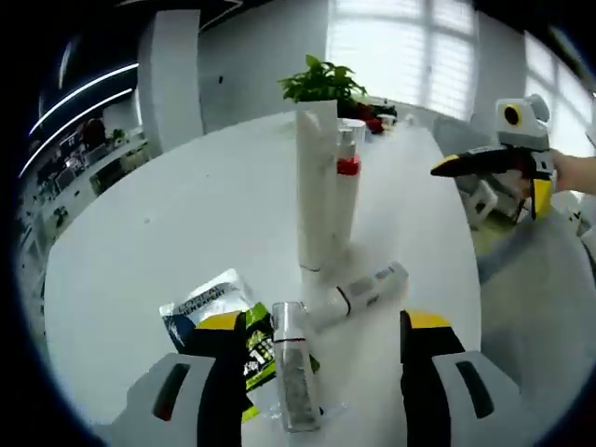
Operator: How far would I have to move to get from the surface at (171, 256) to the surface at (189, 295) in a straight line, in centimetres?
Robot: 9.0 cm
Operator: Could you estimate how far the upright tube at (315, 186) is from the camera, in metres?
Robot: 0.136 m
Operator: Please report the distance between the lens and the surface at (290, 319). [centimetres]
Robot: 16.1 cm
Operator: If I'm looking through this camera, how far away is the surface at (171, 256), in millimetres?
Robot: 241 mm
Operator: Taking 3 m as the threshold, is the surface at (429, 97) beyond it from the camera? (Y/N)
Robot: N
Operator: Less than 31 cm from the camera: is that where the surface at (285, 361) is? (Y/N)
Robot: Y
